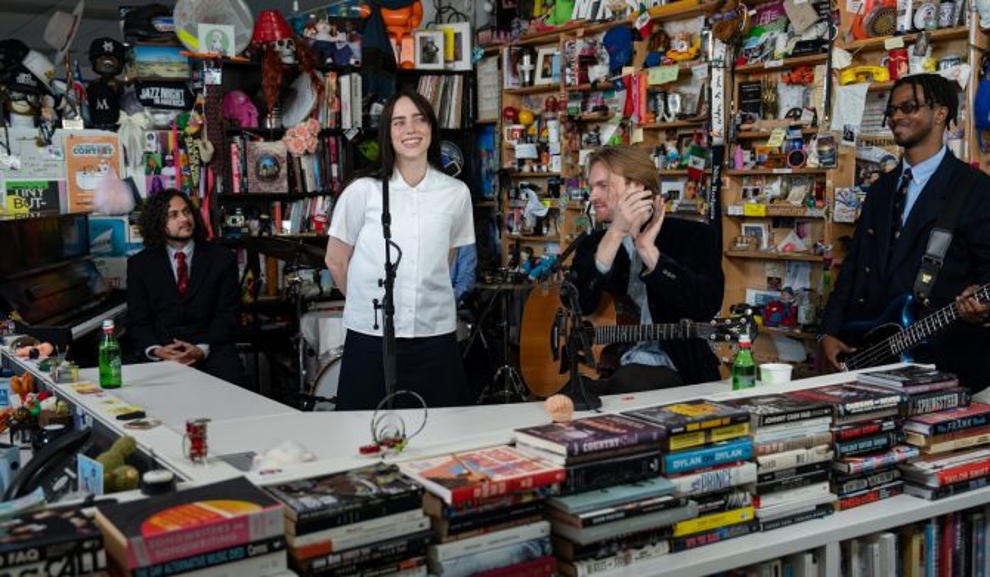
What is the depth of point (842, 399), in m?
2.258
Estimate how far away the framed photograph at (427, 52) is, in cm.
694.5
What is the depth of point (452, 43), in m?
7.070
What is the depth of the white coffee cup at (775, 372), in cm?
260.7
